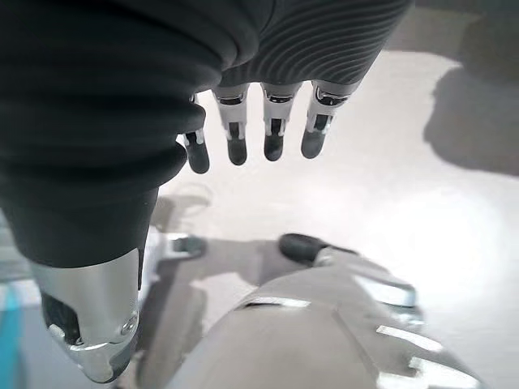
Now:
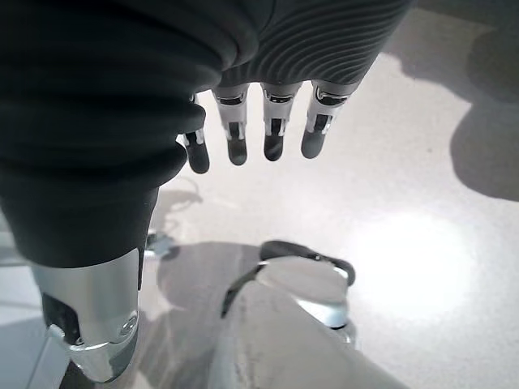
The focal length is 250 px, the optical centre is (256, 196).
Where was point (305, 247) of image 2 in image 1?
[318, 239]
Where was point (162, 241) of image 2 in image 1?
[190, 243]
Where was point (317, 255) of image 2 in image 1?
[331, 246]
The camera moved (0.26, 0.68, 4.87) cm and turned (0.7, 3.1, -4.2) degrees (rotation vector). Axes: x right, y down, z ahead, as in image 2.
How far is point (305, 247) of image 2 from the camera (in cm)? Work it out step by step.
Match in image 1: (318, 239)
Lens distortion: small
With the camera's turn undone = (318, 239) rotated by (-0.7, -3.1, 4.2) degrees = (301, 246)
Parallax in x = 301 - 305 = -4 px, too small to triangulate
Depth by eye ~ 49.4 cm
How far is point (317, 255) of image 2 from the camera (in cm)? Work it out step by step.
Match in image 1: (331, 246)
Lens distortion: small
With the camera's turn undone = (331, 246) rotated by (-0.7, -3.1, 4.2) degrees = (313, 253)
Parallax in x = 313 - 317 = -4 px, too small to triangulate
Depth by eye ~ 48.3 cm
